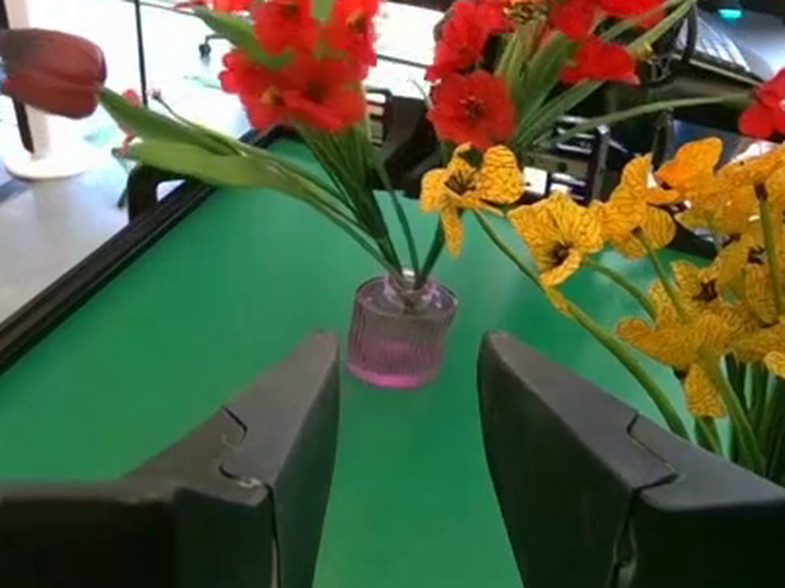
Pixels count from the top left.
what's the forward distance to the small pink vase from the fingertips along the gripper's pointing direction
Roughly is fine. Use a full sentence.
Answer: In the gripper's forward direction, the gap from the tips to the small pink vase measures 0.27 m.
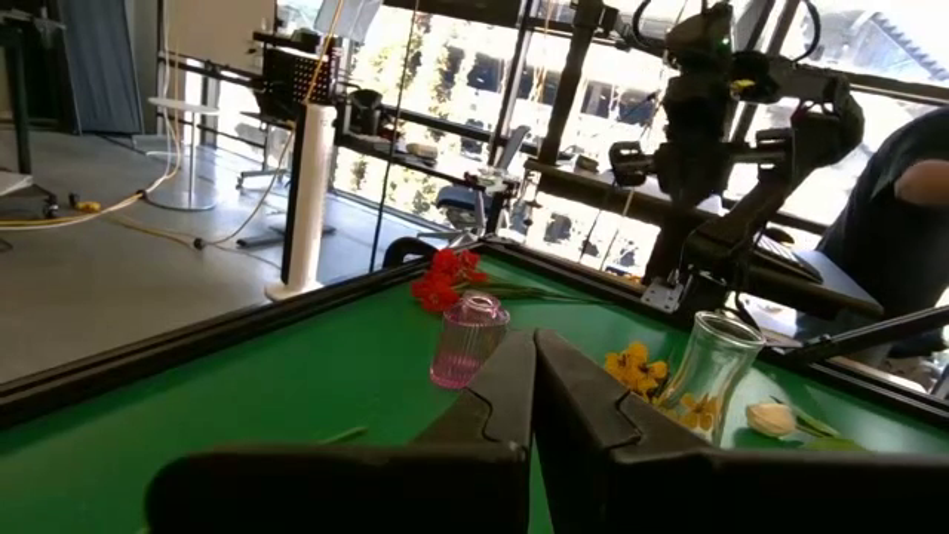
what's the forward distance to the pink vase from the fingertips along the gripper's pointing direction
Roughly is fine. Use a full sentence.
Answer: In the gripper's forward direction, the gap from the tips to the pink vase measures 0.28 m.
